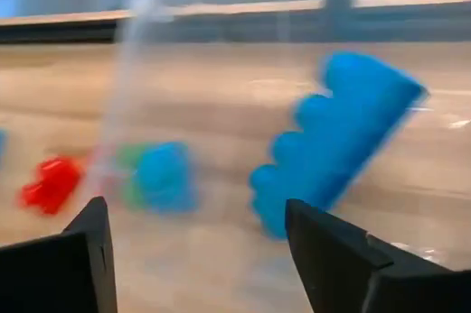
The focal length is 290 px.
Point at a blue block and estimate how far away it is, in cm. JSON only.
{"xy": [334, 133], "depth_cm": 19.2}
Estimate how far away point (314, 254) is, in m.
0.084
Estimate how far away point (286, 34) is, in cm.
27.4
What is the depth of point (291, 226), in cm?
10.1
